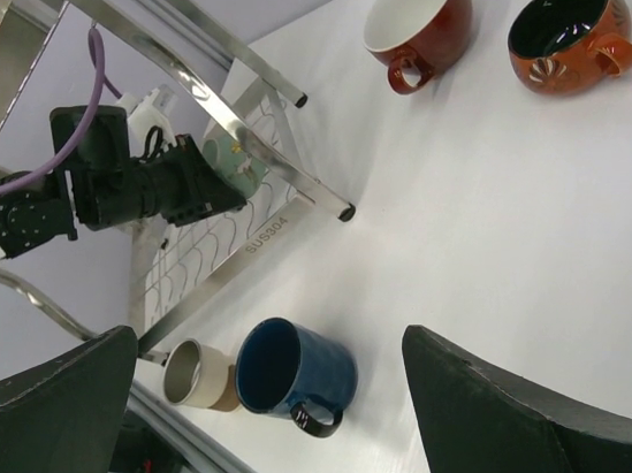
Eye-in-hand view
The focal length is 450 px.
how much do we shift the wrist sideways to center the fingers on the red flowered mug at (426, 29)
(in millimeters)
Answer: 146 millimeters to the right
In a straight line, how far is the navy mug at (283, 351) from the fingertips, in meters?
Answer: around 0.319 meters
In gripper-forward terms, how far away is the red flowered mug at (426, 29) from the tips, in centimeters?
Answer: around 37.4 centimeters
